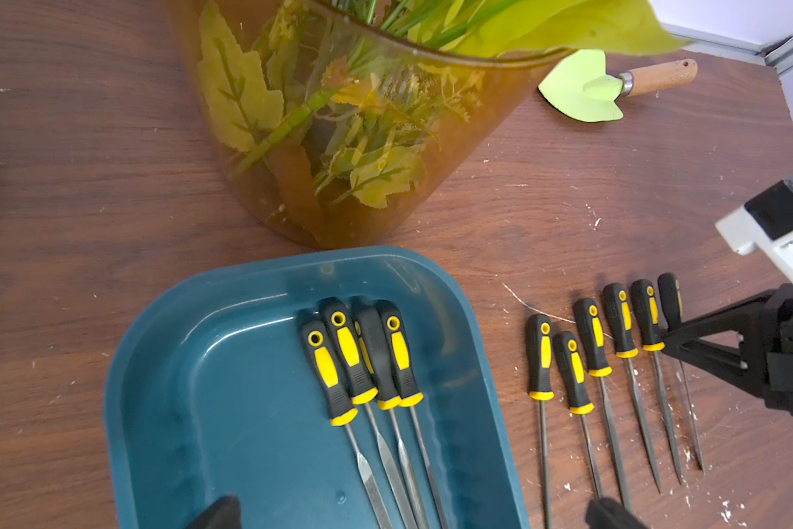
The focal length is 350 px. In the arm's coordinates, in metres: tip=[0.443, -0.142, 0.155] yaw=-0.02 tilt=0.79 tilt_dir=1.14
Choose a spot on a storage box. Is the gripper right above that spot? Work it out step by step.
Storage box: pixel (134, 399)
Going straight down, the gripper lands at: (327, 442)
Offset right in the image ~ -0.088 m
Offset up in the image ~ 0.026 m
Image right, in the arm's axes = (cos(yaw), sin(yaw)) = (cos(-0.02), sin(-0.02)) = (1.000, -0.020)
Image up, in the arm's axes = (-sin(yaw), cos(yaw)) = (0.020, 1.000)
Move = offset right * image right + offset up * image up = -0.088 * (1.000, -0.020) + 0.026 * (0.020, 1.000) = (-0.087, 0.028) m
New position = tip + move = (0.443, -0.142) + (-0.087, 0.028) = (0.356, -0.114) m
Length of the move = sqrt((-0.087)**2 + 0.028**2) = 0.091 m
Lined up (within 0.02 m)? 0.091 >= 0.02, so no
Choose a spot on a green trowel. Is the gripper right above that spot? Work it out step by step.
Green trowel: pixel (585, 92)
Going straight down, the gripper lands at: (327, 442)
Offset right in the image ~ 0.243 m
Offset up in the image ~ 0.306 m
Image right, in the arm's axes = (cos(yaw), sin(yaw)) = (cos(-0.02), sin(-0.02)) = (1.000, -0.020)
Image up, in the arm's axes = (-sin(yaw), cos(yaw)) = (0.020, 1.000)
Move = offset right * image right + offset up * image up = 0.243 * (1.000, -0.020) + 0.306 * (0.020, 1.000) = (0.249, 0.301) m
New position = tip + move = (0.443, -0.142) + (0.249, 0.301) = (0.692, 0.159) m
Length of the move = sqrt(0.249**2 + 0.301**2) = 0.391 m
Lined up (within 0.02 m)? 0.391 >= 0.02, so no
